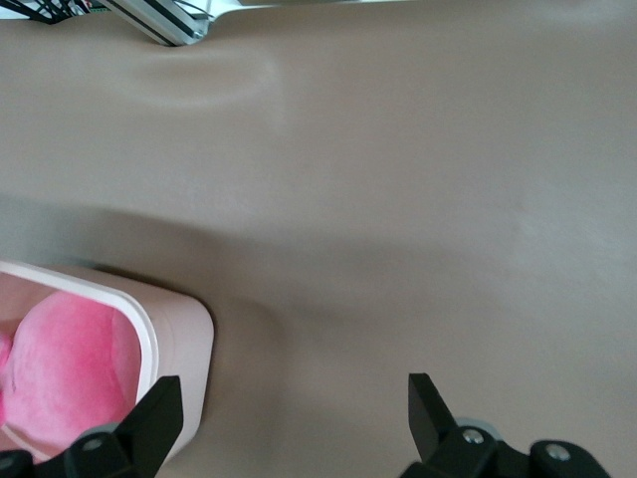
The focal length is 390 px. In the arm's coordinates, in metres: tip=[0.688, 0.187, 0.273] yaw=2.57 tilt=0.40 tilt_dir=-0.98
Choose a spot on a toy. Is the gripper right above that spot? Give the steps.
Toy: pixel (70, 367)
Where the gripper would land: (398, 303)
Offset right in the picture: about -0.324 m
Offset up in the picture: about -0.061 m
Picture right, in the arm's axes = (cos(yaw), sin(yaw)) = (cos(2.57), sin(2.57)) = (-0.841, 0.541)
Picture up, in the arm's axes = (-sin(yaw), cos(yaw)) = (-0.541, -0.841)
Move = offset right * picture right + offset up * picture up = -0.324 * (-0.841, 0.541) + (-0.061) * (-0.541, -0.841) = (0.305, -0.124) m
Target = tip + move = (0.688, 0.187) + (0.305, -0.124) = (0.993, 0.063) m
Distance to move = sqrt(0.305^2 + (-0.124)^2) = 0.329 m
Lined up (within 0.02 m)? 0.329 >= 0.02, so no
